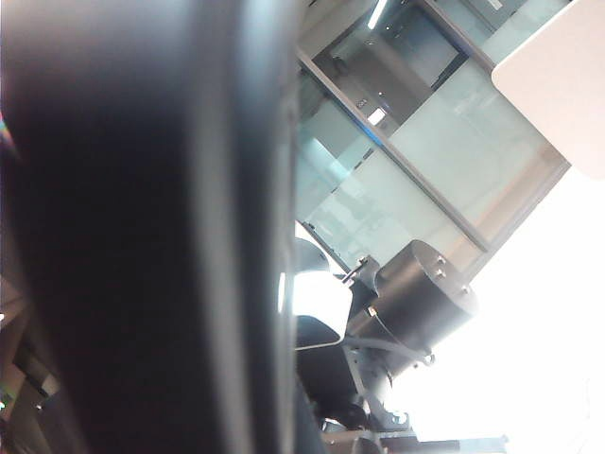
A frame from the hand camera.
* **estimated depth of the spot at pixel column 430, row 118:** 3.15 m
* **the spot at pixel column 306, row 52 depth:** 3.23 m
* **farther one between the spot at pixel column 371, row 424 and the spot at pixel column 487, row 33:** The spot at pixel column 487, row 33
